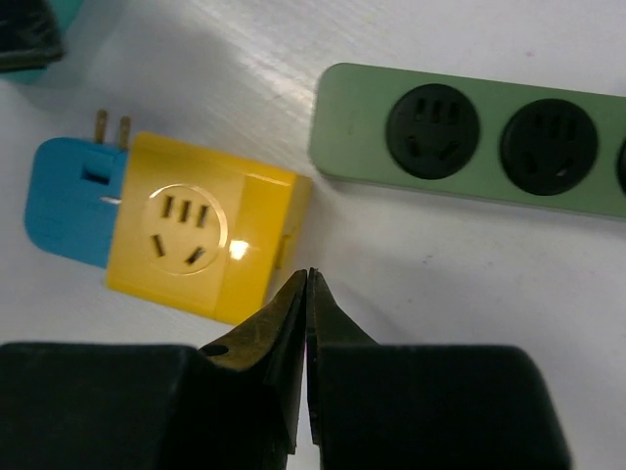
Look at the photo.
Please determine the vector pointing from the gripper's fingertips to the blue plug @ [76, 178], with components in meters along the camera axes (x forward, y right, z up). Answer: [0.030, -0.109, 0.044]
